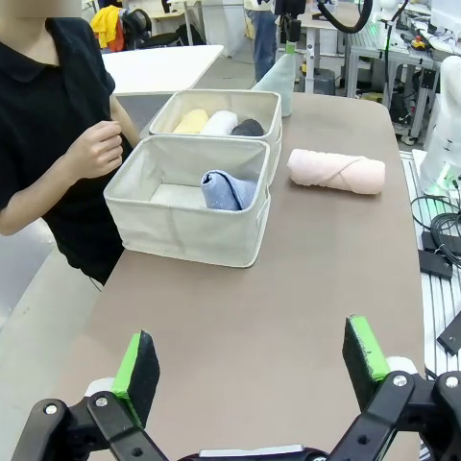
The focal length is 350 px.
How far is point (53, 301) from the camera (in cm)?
171.0
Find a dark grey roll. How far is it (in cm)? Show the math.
Location: (248, 127)
Endpoints: (237, 126), (263, 128)
Span in pixels = sqrt((263 - 237)^2 + (128 - 126)^2) = 26 px
Actual span: about 6.7 cm
Depth = focal length * actual span / span in pixels = 350 * 6.7 / 26 = 90.2 cm
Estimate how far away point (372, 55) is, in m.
1.98
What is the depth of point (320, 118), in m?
0.99
